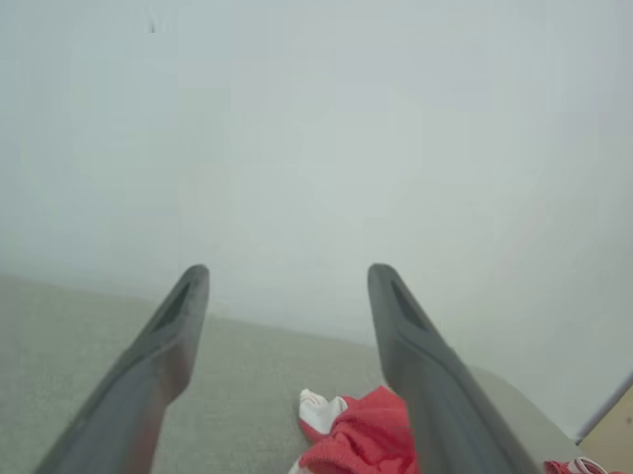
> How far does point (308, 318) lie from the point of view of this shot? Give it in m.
roughly 0.638 meters
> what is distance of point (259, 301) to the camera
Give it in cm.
roughly 59.2 centimeters
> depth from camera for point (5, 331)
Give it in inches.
roughly 10.0 inches
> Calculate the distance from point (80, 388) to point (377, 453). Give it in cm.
roughly 19.5 centimeters
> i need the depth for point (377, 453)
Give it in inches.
roughly 9.5 inches
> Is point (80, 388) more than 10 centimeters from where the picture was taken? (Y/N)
Y
